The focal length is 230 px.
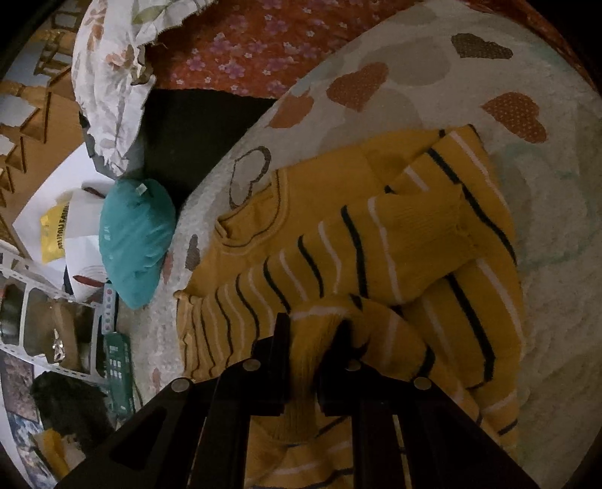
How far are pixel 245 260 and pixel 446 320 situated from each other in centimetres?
21.2

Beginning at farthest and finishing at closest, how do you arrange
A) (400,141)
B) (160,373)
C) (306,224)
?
(160,373), (306,224), (400,141)

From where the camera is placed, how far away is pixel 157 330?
0.504 metres

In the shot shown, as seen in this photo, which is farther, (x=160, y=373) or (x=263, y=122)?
(x=160, y=373)

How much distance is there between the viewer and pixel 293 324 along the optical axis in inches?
4.13

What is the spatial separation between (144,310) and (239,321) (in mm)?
589

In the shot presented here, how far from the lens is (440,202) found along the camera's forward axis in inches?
4.22

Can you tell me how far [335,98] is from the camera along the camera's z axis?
23.5cm

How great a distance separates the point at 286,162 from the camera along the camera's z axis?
0.271 metres

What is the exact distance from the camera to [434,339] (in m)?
0.107

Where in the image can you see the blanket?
(556, 233)

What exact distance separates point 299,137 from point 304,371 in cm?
26.8

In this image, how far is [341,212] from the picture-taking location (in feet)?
0.486

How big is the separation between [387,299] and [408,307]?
0.015 m

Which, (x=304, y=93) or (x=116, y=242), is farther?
(x=116, y=242)

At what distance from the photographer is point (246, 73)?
30.3cm

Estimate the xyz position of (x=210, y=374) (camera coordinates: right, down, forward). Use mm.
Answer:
(-107, 143, 244)

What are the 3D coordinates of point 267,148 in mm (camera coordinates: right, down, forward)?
(-44, -162, 312)
